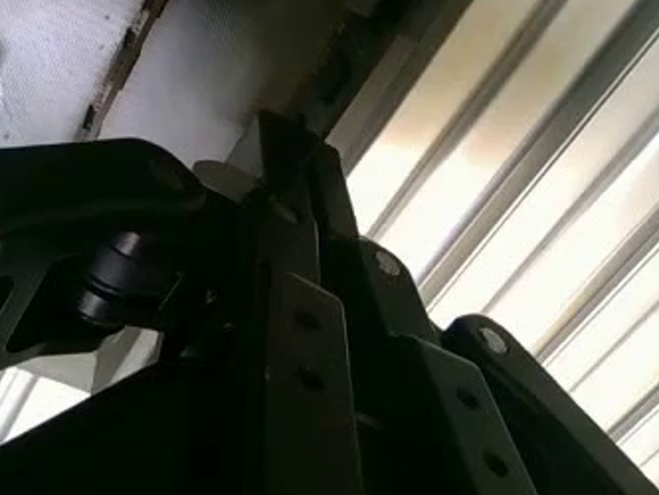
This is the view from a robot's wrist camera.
the point at (373, 365) vs the point at (622, 12) closest ... the point at (373, 365)
closer: the point at (94, 82) or the point at (293, 387) ... the point at (293, 387)
distant one of the point at (291, 78), the point at (107, 313) ... the point at (291, 78)
Euclidean distance the point at (622, 12) to the point at (293, 387) ... 124 mm
depth to the point at (477, 131) ... 177 mm
3D distance between the point at (94, 82) and the point at (107, 313) ... 63 mm
the point at (373, 365) / the point at (291, 78) distance ... 73 mm
